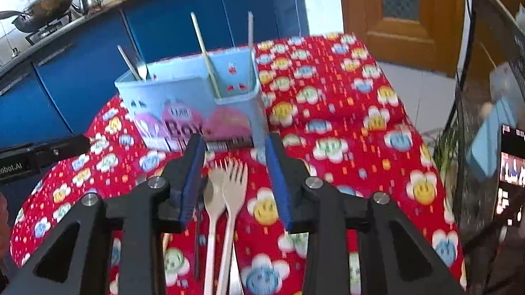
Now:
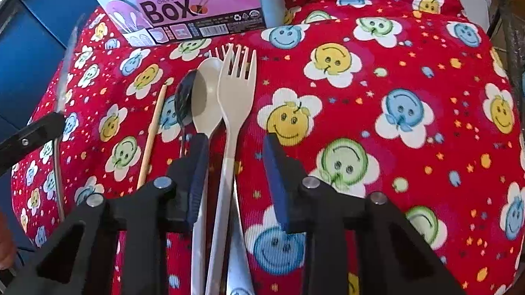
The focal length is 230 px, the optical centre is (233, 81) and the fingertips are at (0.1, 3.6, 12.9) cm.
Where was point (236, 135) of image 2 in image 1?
[234, 217]
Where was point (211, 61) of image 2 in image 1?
[217, 170]
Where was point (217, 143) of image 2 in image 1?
[221, 223]
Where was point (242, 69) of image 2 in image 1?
[238, 176]
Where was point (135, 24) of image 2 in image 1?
[157, 133]
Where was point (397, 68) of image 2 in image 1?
[340, 174]
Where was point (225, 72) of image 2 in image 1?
[227, 178]
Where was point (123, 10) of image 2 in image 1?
[148, 120]
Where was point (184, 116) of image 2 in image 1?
[198, 204]
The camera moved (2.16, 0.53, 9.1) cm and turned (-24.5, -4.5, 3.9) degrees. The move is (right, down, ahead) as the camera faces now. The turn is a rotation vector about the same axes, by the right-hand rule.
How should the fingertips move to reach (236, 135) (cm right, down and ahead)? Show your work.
In image 1: (234, 217)
Lens distortion: too large to triangulate
Estimated depth ≈ 13.3 cm
Right of the camera = (x − centre x) × depth ÷ focal length = (236 − 233) × 13.3 ÷ 230 = 0.2 cm
Down from the camera = (y − centre y) × depth ÷ focal length = (135 − 81) × 13.3 ÷ 230 = 3.1 cm
Offset = (right, down, depth) − fingertips = (0.2, 3.1, 13.3) − (0.1, 3.6, 12.9) = (0.1, -0.5, 0.4) cm
Would the fingertips close on that exact spot? yes
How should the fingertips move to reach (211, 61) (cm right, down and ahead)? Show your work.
In image 1: (217, 170)
Lens distortion: small
With the camera's turn undone = (217, 170) rotated by (24.5, 4.5, -3.9) degrees = (238, 68)
Parallax in x = 238 − 211 = 27 px
Pixels from centre = 238 − 233 = 5 px
Depth = (focal length × move right − pixels from centre × move ahead) ÷ parallax = (230 × 2.16 − 5 × 9.1) ÷ 27 = (496.8 − 45.5) ÷ 27 = 451.3 ÷ 27 = 16.7 cm
Right of the camera = (x − centre x) × depth ÷ focal length = (211 − 233) × 16.7 ÷ 230 = -1.6 cm
Down from the camera = (y − centre y) × depth ÷ focal length = (61 − 81) × 16.7 ÷ 230 = -1.5 cm
Offset = (right, down, depth) − fingertips = (-1.6, -1.5, 16.7) − (0.1, 3.6, 12.9) = (-1.7, -5.1, 3.8) cm
Would the fingertips close on that exact spot? no
